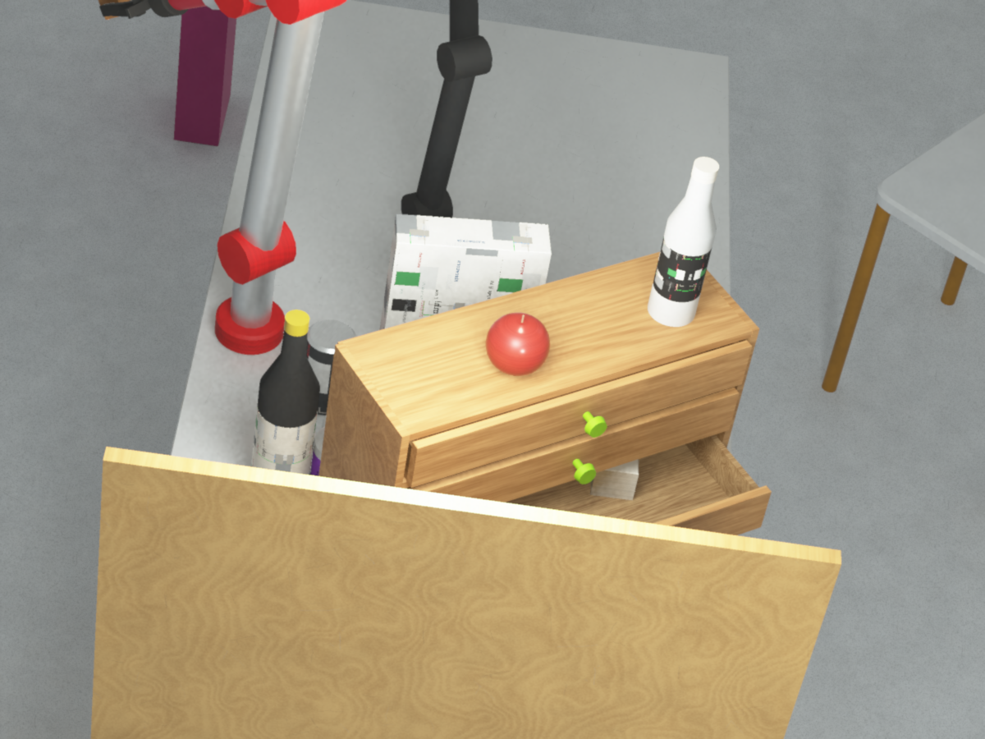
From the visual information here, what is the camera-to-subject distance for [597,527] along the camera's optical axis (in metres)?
2.634

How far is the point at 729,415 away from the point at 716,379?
0.277 feet

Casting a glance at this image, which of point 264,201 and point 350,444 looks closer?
point 350,444

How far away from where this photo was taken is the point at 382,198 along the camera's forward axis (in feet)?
12.427

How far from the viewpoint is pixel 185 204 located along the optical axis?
4.785 meters

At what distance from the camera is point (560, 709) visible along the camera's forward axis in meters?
2.825

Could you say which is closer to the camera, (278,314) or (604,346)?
(604,346)

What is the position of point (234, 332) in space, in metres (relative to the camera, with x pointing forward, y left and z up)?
(3.478, 0.351, 0.050)

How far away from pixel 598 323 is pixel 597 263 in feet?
2.015

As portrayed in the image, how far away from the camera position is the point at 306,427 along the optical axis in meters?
3.206

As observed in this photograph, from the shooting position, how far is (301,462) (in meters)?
3.247

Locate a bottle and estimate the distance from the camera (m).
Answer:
(685, 250), 3.071 m

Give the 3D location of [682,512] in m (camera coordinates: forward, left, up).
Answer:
(3.256, -0.242, -0.182)

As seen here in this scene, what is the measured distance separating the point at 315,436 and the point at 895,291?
1914mm

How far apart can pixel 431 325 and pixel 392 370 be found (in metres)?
0.098

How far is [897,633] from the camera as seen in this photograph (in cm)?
422.5

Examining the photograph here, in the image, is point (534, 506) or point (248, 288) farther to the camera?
point (248, 288)

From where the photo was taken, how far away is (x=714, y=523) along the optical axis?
319.4 centimetres
